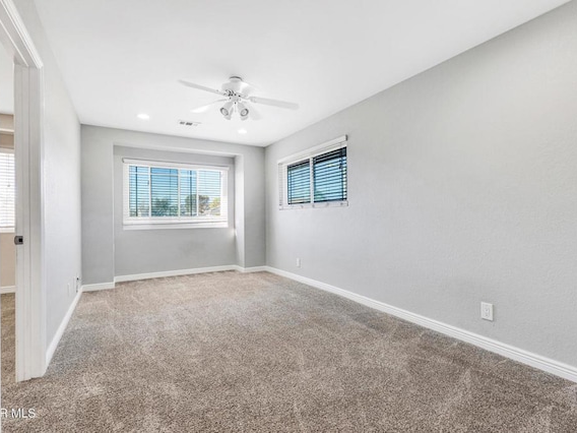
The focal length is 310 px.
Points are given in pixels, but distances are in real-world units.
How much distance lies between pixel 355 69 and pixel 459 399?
8.98ft

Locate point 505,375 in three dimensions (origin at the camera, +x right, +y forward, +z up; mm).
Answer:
(1443, 2050, -1058)

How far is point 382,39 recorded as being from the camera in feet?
7.96

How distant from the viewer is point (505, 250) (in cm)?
234

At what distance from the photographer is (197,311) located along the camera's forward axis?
345cm

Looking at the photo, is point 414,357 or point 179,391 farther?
point 414,357

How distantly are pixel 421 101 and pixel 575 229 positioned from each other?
1.66 metres

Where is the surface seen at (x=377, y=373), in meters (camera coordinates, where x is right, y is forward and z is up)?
(0.60, 2.08, -1.06)

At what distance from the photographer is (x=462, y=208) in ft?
8.65

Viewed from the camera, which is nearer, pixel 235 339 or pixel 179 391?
pixel 179 391

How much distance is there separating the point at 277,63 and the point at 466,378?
2.87 meters

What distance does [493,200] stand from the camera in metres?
2.42

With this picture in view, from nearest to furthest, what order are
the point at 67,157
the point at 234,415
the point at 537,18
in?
the point at 234,415 < the point at 537,18 < the point at 67,157

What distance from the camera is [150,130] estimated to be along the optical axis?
192 inches

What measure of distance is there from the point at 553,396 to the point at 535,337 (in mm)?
454

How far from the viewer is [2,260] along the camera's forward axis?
4.27m

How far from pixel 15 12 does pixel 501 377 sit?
354 cm

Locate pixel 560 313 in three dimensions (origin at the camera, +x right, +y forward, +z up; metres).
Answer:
(1.81, 2.05, -0.65)

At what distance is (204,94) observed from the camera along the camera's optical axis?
3467 mm

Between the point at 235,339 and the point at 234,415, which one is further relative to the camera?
the point at 235,339

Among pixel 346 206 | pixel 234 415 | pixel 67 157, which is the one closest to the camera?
pixel 234 415

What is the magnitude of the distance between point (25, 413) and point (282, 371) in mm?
1472

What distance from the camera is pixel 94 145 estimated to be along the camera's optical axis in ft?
15.0
